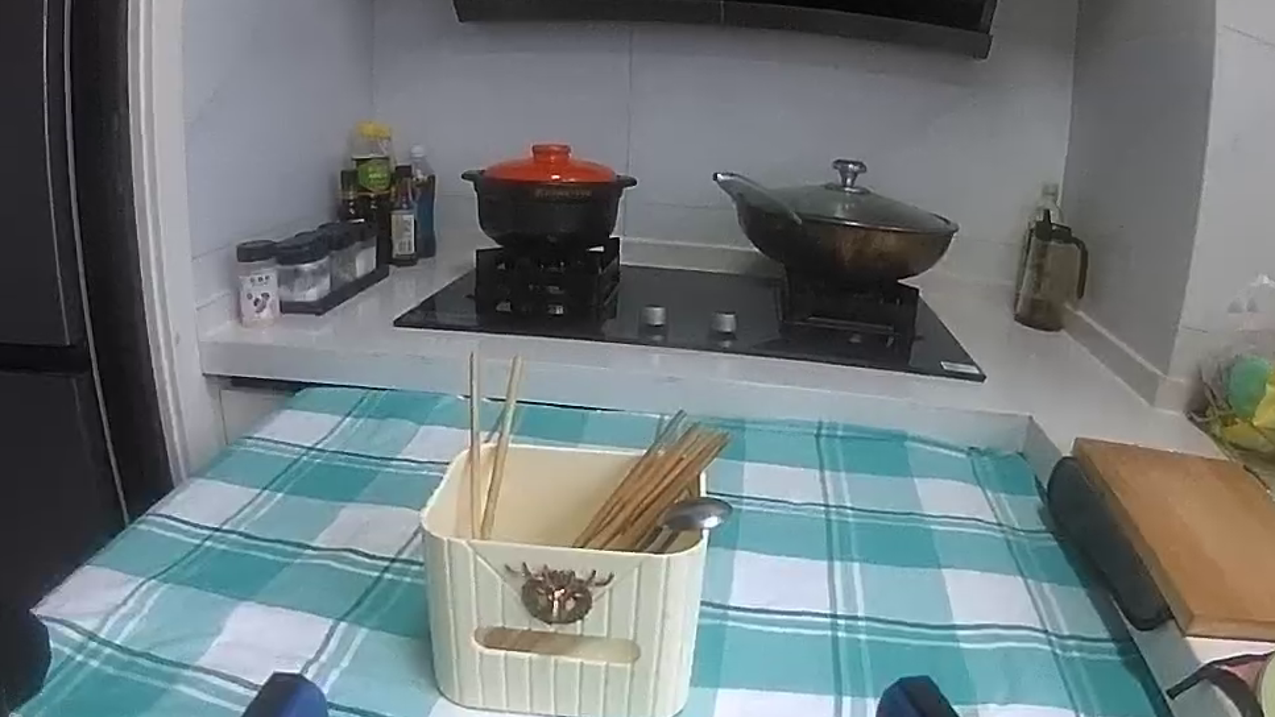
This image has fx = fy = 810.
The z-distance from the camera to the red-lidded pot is 105.3 cm.
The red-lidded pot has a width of 20.4 cm.
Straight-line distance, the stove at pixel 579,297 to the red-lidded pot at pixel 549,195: 14.8 cm.
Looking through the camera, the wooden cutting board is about 52.0 cm away.
